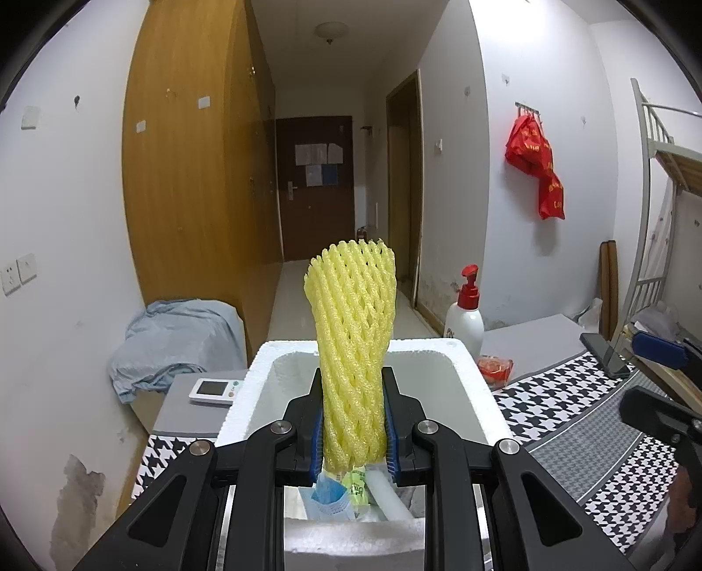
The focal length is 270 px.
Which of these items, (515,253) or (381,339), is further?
(515,253)

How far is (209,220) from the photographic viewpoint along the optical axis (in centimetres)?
108.4

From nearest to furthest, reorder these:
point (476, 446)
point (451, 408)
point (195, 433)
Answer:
point (476, 446) → point (451, 408) → point (195, 433)

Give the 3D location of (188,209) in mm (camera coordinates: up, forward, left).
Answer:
(452, 1037, 767)

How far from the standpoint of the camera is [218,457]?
0.07 metres

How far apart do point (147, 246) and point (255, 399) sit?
136.3 centimetres

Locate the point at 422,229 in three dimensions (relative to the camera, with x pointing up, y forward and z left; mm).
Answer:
(600, 2016, -544)

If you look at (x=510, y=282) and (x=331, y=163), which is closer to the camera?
(x=510, y=282)

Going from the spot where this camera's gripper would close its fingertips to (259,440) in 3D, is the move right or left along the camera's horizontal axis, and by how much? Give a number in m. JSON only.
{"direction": "left", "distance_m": 0.028}

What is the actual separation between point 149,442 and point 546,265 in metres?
1.97

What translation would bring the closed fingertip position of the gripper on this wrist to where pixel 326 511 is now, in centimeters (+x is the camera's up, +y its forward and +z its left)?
(-10.2, 1.1, 1.8)

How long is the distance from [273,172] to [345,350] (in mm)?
3498

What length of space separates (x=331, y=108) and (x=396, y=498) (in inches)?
157.27

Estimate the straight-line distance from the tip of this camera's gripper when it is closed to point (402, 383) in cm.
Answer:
11.0

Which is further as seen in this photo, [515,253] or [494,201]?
[515,253]

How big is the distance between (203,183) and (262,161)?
1.31 meters

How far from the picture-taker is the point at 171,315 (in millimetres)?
1108

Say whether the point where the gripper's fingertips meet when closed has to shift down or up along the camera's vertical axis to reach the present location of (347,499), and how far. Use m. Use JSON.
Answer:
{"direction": "down", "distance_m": 0.098}

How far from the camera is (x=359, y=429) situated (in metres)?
0.08

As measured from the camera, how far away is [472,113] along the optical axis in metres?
1.10

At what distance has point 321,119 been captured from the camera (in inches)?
118.69

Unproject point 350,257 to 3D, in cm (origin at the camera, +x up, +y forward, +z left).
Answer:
(2.4, 13.4, 0.1)

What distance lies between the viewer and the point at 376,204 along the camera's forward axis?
122.13 inches

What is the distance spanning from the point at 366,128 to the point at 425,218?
1847 millimetres

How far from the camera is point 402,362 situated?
0.22 m

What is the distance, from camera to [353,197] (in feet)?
11.69

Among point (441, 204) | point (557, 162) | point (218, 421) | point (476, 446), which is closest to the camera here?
point (476, 446)
